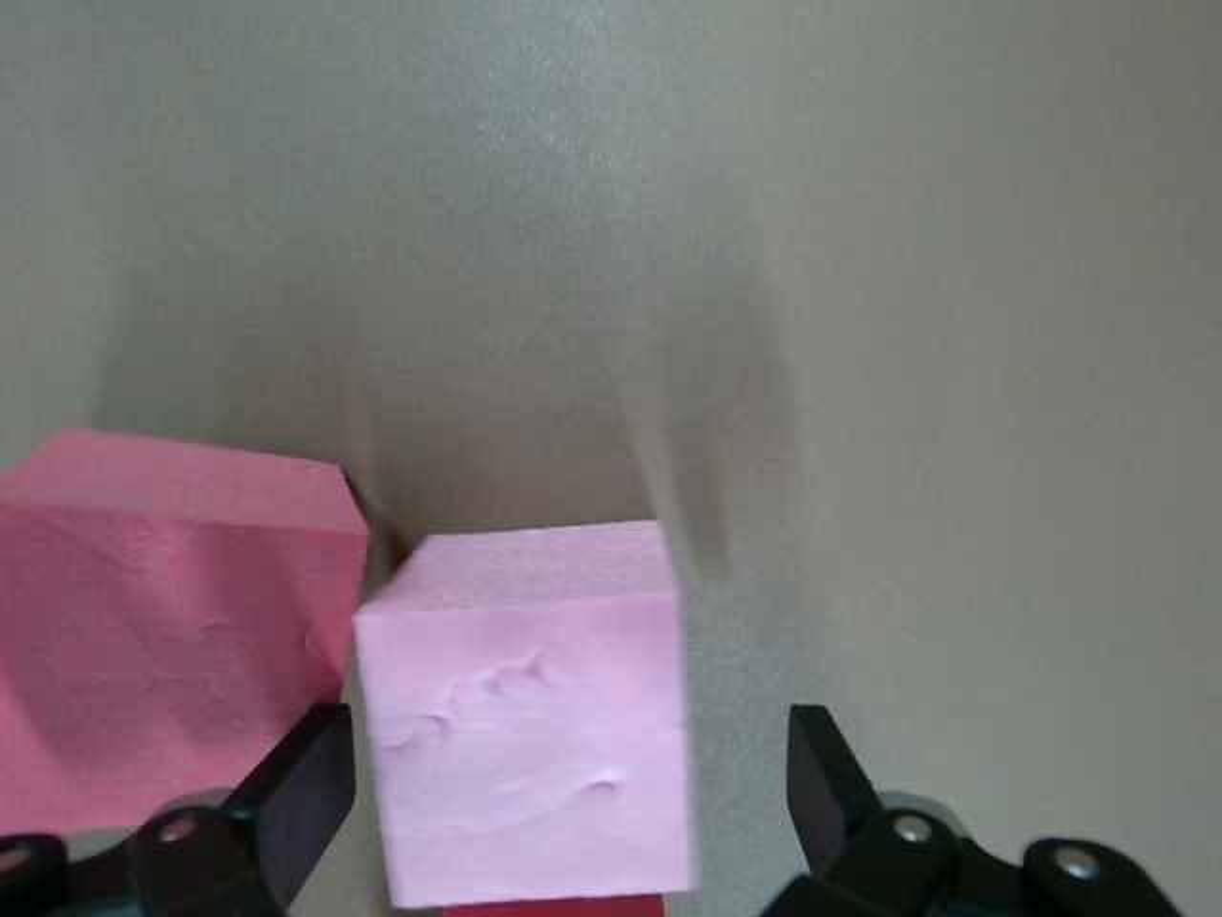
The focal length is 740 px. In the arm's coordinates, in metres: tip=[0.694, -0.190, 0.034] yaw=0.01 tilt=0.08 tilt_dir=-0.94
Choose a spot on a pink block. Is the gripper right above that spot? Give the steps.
Pink block: at (180, 581)
Spot straight below the gripper: (570, 746)
Offset right in the image ≈ -0.069 m
Offset up in the image ≈ 0.047 m
Image right, in the arm's axes = (cos(yaw), sin(yaw)) = (cos(0.01), sin(0.01)) = (1.000, 0.010)
Image up, in the arm's axes = (-sin(yaw), cos(yaw)) = (-0.010, 1.000)
Move = offset right × image right + offset up × image up = -0.069 × (1.000, 0.010) + 0.047 × (-0.010, 1.000) = (-0.069, 0.046) m
Target = tip + move = (0.694, -0.190) + (-0.069, 0.046) = (0.625, -0.144) m
Length of the move = √((-0.069)² + 0.046²) = 0.083 m
Lined up (within 0.02 m)? 0.083 ≥ 0.02, so no
